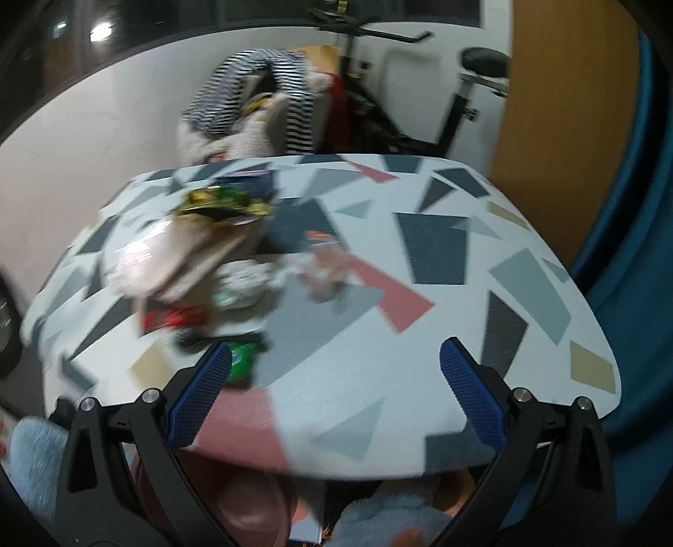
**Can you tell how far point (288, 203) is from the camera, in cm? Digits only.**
39.9

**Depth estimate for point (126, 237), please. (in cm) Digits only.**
36.6

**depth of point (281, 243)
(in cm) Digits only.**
32.7

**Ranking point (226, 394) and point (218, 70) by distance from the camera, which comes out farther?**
point (218, 70)

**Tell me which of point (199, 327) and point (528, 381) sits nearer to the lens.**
point (528, 381)

